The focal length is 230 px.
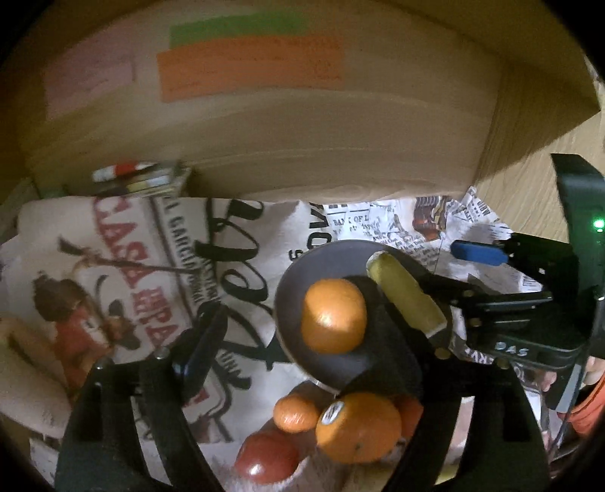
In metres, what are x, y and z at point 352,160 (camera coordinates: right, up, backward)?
(0.069, 0.114, -0.299)

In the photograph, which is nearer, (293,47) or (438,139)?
(293,47)

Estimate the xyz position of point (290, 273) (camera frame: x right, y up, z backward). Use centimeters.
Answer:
(-1.3, -3.2, -25.5)

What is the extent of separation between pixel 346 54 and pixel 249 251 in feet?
0.841

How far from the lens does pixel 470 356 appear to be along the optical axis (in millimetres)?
191

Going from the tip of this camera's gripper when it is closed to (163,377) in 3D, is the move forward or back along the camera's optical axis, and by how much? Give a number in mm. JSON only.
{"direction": "back", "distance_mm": 73}

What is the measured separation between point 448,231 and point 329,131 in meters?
0.281

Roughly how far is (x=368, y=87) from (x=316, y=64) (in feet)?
0.236

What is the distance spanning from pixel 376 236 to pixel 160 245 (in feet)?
0.952

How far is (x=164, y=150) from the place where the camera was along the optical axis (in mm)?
221

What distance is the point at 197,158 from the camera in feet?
0.793

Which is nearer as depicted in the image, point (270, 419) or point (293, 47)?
point (270, 419)

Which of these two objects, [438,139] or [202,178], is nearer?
[202,178]

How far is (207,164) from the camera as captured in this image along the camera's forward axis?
25.0 cm

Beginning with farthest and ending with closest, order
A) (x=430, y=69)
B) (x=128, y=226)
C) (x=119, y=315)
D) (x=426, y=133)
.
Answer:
(x=426, y=133), (x=430, y=69), (x=119, y=315), (x=128, y=226)

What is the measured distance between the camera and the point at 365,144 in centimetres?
28.7

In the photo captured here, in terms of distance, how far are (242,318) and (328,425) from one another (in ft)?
0.463

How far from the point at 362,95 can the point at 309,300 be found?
9.58 inches

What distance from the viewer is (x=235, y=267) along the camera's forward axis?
0.809 feet

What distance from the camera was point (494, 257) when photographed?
151 millimetres

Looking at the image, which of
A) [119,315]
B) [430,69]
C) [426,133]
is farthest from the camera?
[426,133]

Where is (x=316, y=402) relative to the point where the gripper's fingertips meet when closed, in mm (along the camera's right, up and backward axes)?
(11, -89, -21)

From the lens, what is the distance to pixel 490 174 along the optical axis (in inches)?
12.66

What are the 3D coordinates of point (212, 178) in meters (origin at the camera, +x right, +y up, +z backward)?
(-0.111, 0.081, -0.264)

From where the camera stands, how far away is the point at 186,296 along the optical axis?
211mm

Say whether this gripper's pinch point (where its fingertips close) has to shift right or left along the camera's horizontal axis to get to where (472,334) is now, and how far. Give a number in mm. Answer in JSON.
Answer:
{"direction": "right", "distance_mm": 99}

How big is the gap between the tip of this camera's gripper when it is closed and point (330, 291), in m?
0.053
